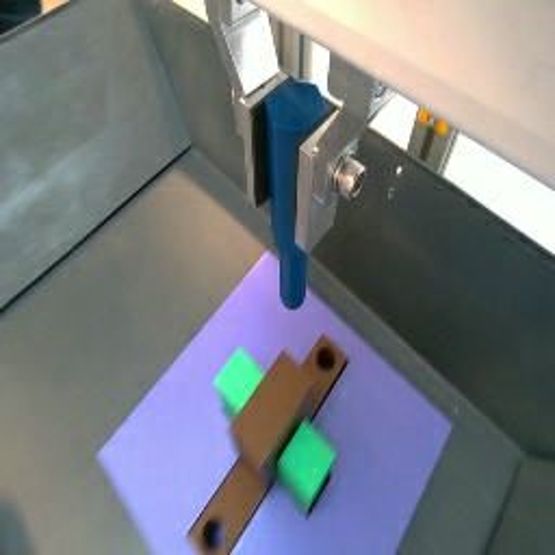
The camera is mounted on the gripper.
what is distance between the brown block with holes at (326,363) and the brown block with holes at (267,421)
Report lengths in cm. approximately 12.4 cm
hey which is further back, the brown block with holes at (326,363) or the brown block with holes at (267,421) the brown block with holes at (326,363)
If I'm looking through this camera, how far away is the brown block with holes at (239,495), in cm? approximately 27.6 cm
